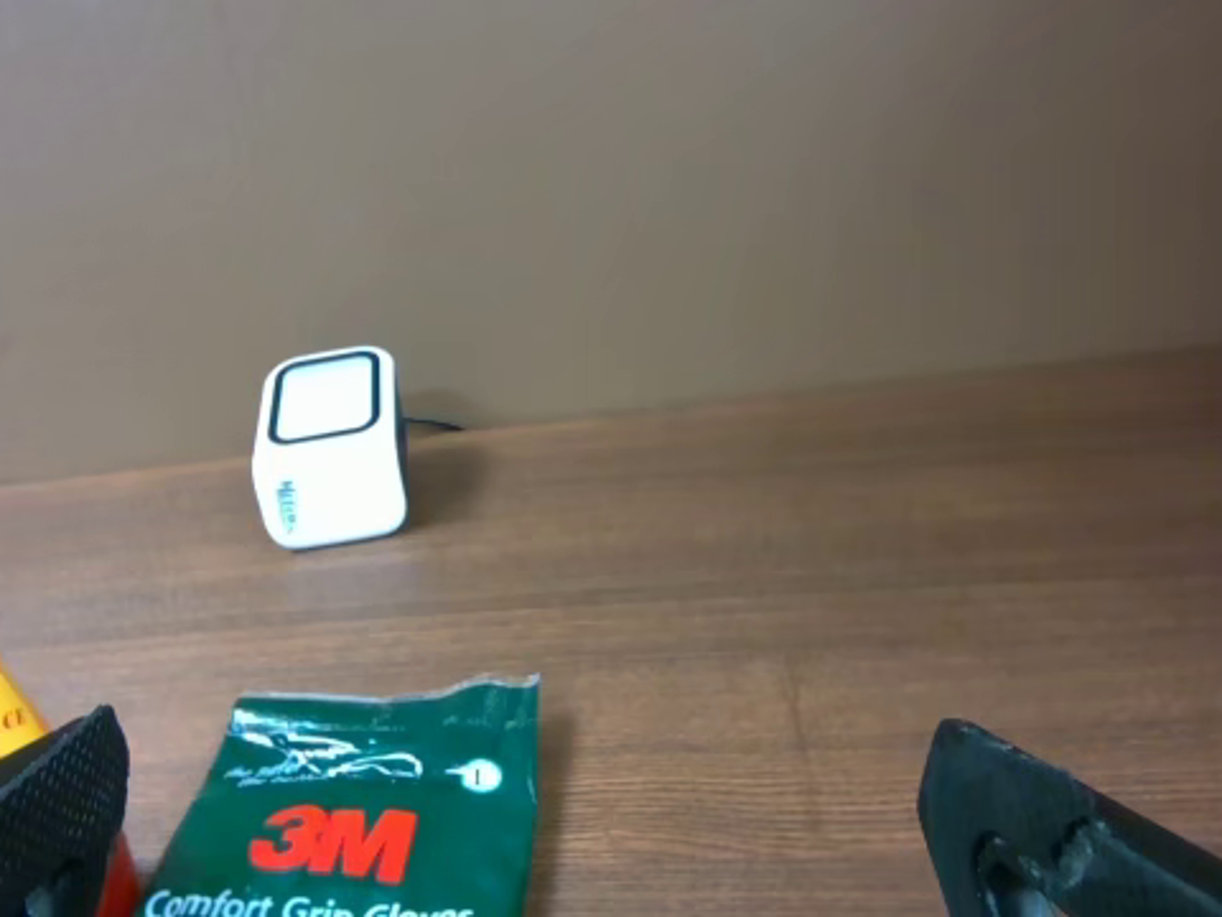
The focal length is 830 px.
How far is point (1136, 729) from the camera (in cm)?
30.4
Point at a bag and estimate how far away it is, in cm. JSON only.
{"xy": [365, 806], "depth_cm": 30.6}
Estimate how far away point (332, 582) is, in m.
0.483
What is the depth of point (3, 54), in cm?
54.2
